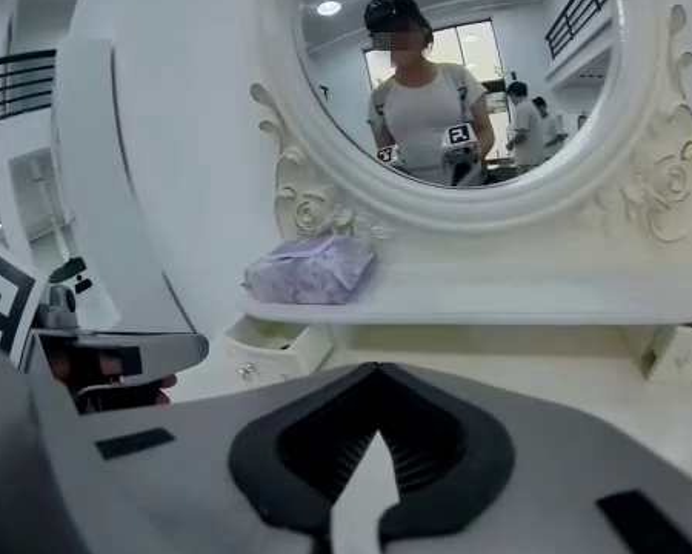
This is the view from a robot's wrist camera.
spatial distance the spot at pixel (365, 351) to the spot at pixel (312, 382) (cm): 24
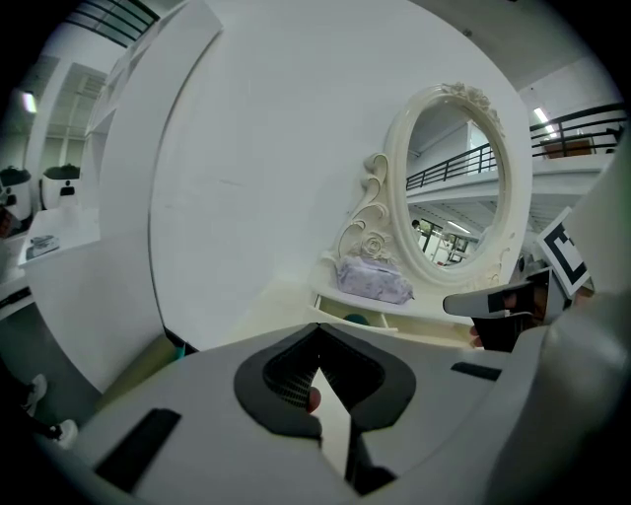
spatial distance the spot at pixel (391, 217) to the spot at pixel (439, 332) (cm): 40
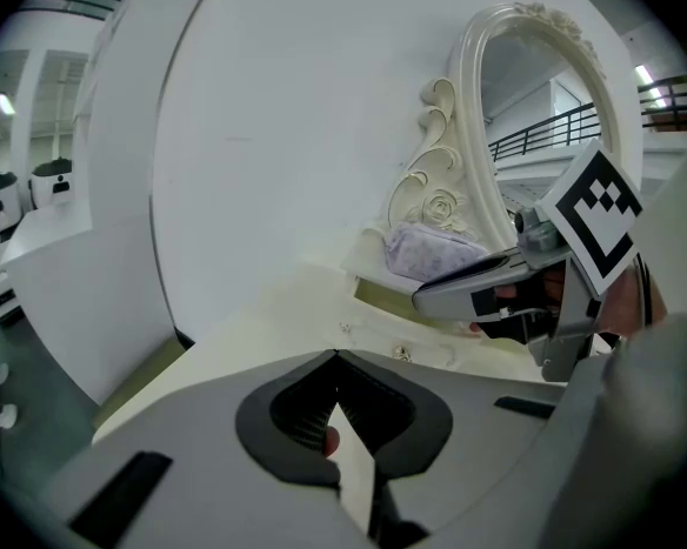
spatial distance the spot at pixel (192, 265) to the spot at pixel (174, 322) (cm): 54
